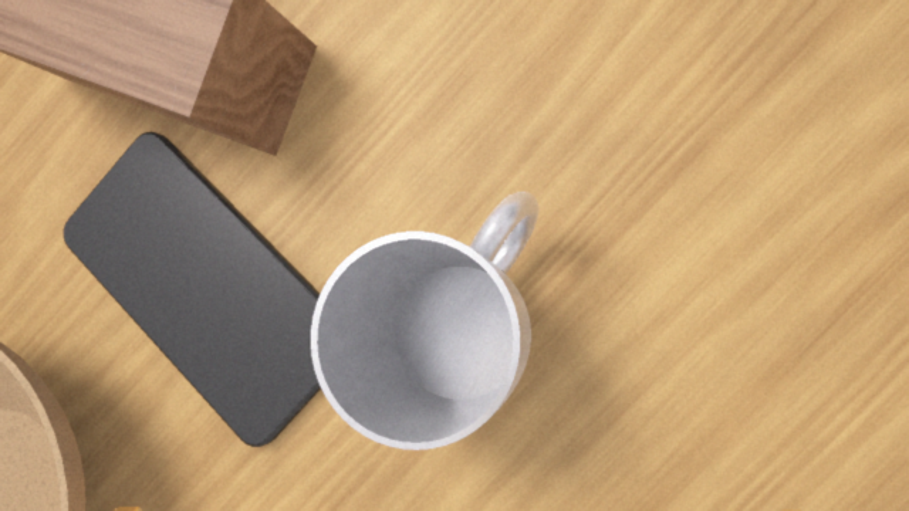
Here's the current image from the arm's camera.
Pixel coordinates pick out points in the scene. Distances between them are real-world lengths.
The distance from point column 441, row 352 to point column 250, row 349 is 9 centimetres.
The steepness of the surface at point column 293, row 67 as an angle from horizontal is 90°.
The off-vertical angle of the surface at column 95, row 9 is 90°.
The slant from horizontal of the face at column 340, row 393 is 88°.
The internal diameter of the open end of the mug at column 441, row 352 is 7 centimetres.
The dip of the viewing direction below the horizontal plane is 77°.
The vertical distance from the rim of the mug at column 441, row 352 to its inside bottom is 8 centimetres.
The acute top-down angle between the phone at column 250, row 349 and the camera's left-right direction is 43°.
